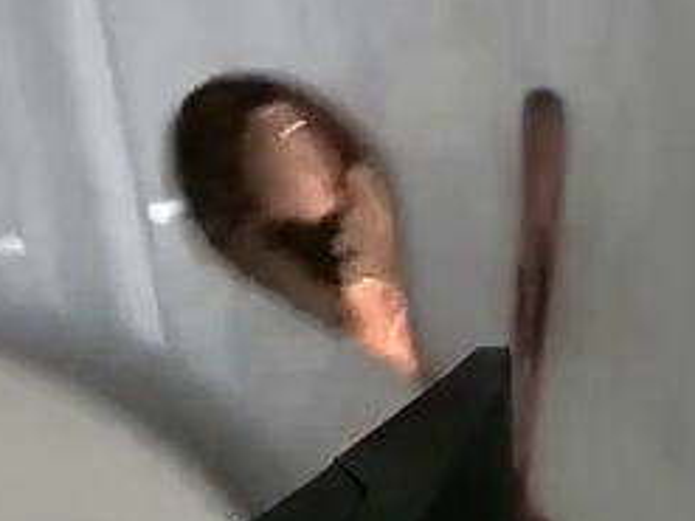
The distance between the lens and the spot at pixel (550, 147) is 214 millimetres.
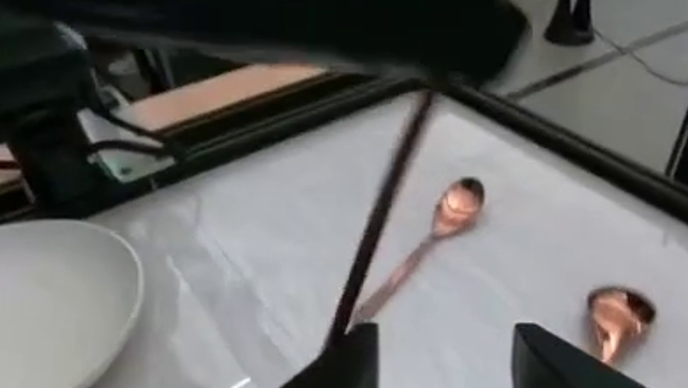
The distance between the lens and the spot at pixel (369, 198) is 473 millimetres.
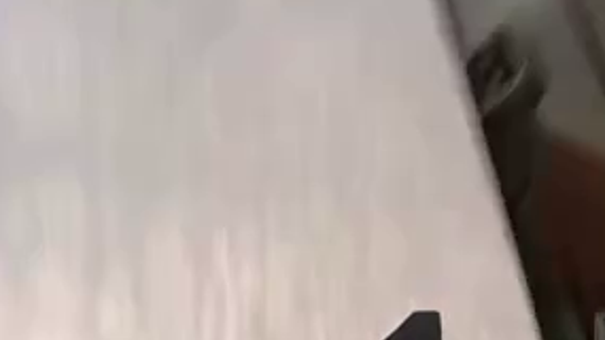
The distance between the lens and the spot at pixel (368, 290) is 308 millimetres.
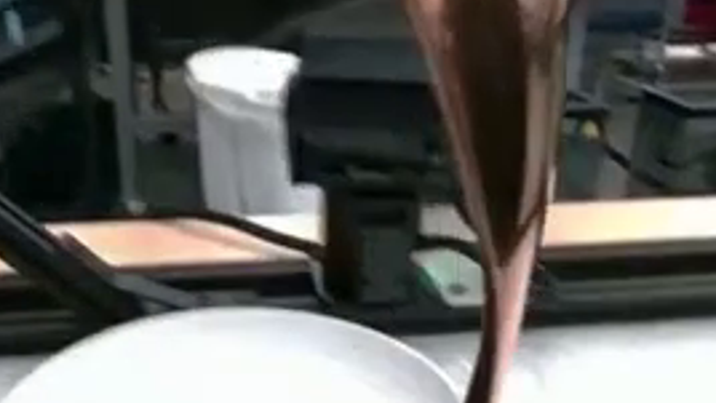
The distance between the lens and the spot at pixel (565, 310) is 481 millimetres.
